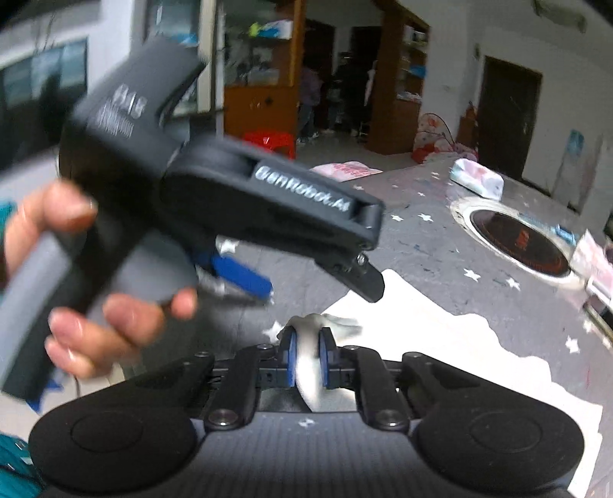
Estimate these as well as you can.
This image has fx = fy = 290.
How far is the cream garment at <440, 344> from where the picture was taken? 203 mm
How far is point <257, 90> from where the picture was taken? 1836 mm
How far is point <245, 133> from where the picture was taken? 1918 mm
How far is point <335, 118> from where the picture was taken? 4417 mm
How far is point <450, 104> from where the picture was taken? 3283 mm
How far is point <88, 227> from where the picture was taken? 87 mm
